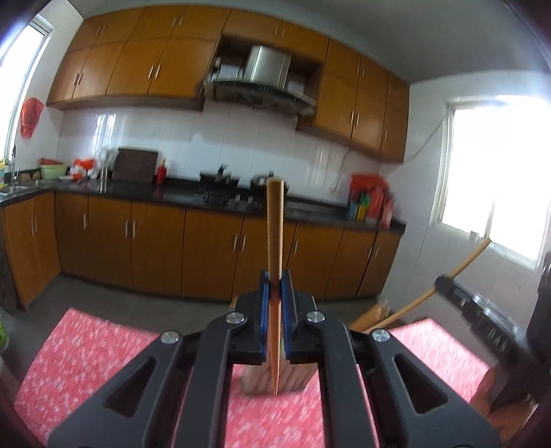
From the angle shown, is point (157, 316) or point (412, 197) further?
point (412, 197)

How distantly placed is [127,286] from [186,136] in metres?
1.330

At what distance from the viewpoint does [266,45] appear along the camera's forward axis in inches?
49.74

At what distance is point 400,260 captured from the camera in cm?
182.8

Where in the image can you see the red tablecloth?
(103, 351)

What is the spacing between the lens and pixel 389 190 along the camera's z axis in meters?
2.064

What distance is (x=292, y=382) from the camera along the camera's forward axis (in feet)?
1.008

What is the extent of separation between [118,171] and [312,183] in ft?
6.083

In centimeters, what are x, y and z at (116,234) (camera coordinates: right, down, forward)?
(-107.0, 6.7, 114.4)

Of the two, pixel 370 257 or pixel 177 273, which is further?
pixel 370 257

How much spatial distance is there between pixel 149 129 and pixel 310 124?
140.9 cm

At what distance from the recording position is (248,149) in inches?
71.02

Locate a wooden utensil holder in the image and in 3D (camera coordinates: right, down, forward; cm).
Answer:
[296,376], at (3.8, 26.5, 30.1)

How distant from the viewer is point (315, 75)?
5.022 ft

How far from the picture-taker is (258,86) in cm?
125.7

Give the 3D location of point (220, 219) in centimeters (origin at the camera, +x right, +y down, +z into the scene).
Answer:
(-34.9, -3.4, 132.7)

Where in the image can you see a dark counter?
(172, 193)

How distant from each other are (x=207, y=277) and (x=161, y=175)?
93.4 cm

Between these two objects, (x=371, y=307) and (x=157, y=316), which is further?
(x=371, y=307)

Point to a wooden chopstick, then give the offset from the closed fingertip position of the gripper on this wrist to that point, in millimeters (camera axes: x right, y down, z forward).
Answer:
[274, 223], offset (0, -35, -35)

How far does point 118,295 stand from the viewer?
1.204m
